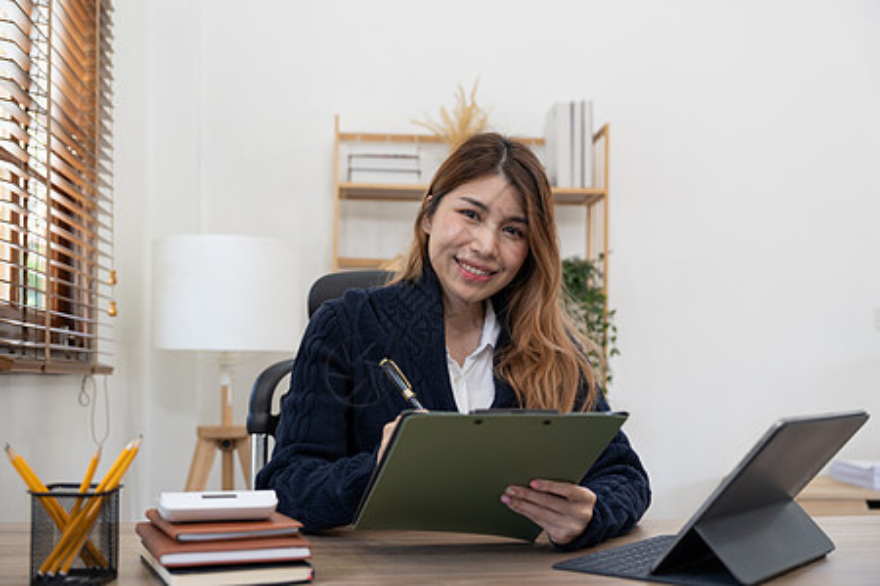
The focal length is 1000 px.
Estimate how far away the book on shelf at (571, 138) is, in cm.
328.9
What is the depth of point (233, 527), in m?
0.935
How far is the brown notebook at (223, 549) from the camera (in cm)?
92.0
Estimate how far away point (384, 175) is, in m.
3.299
